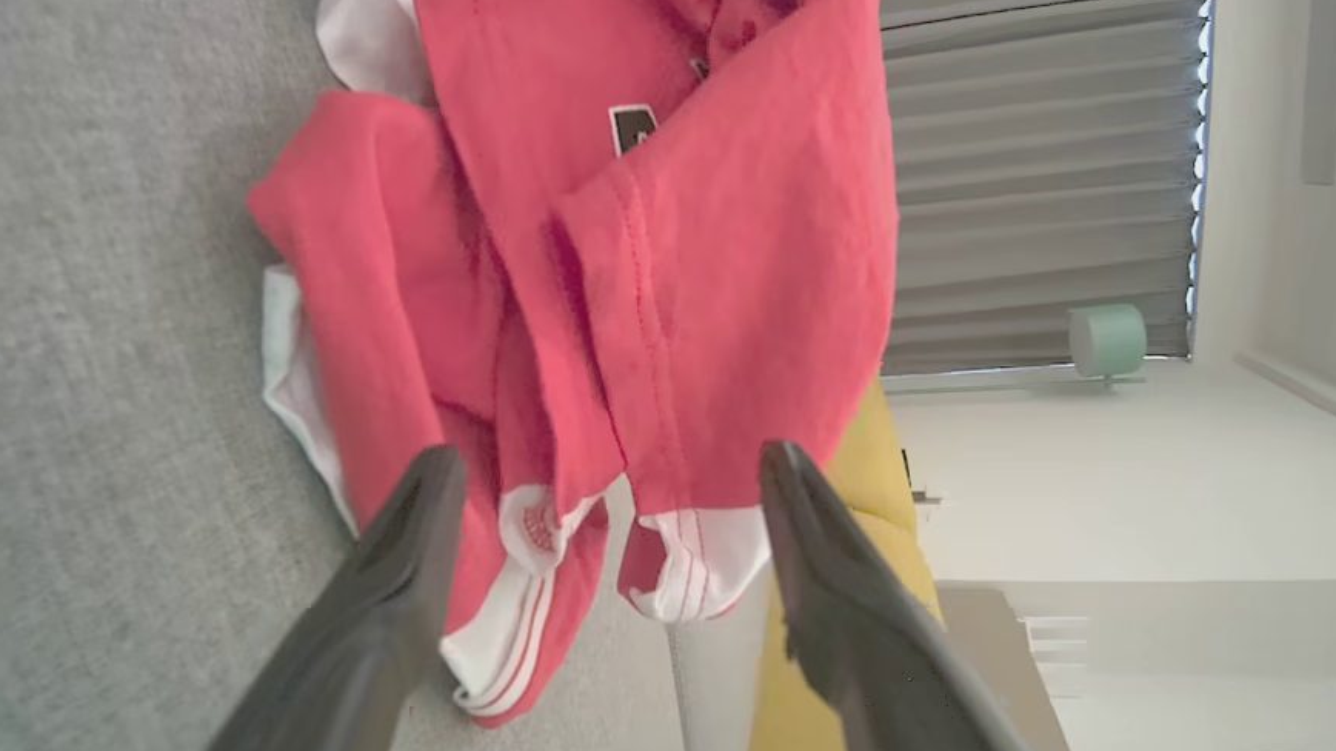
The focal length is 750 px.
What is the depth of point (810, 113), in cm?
15.8
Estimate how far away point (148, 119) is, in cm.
13.6
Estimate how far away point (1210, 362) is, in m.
3.239
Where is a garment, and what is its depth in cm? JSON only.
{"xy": [588, 245], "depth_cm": 14.6}
